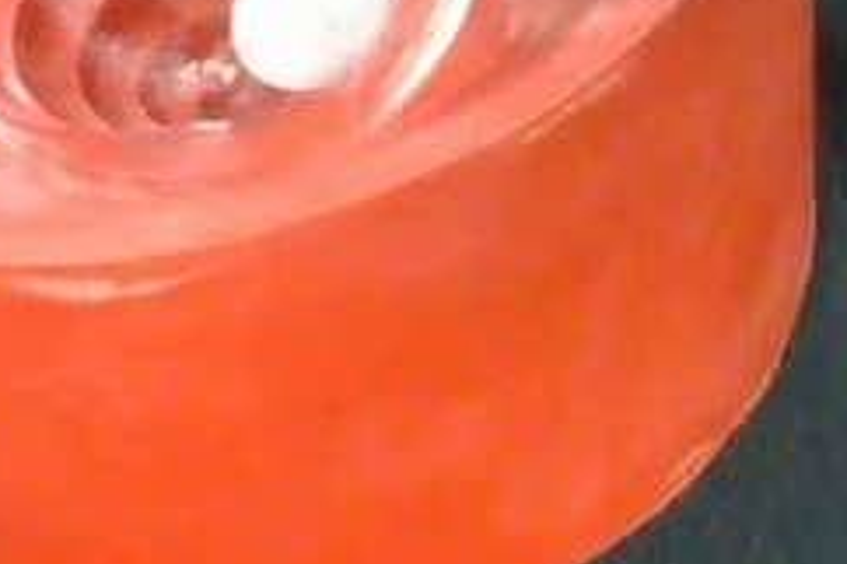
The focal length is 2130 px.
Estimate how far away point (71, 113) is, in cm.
15.8
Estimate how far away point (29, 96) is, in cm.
15.8
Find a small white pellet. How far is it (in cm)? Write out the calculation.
Position in the image: (313, 1)
Edges: (232, 7), (397, 7)
Size in pixels = 397 - 232 = 165 px
True size ≈ 1.1 cm
Distance from the camera = focal length · true size / size in pixels = 2130 · 1.1 / 165 = 14.2 cm
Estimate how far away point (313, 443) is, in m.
0.14
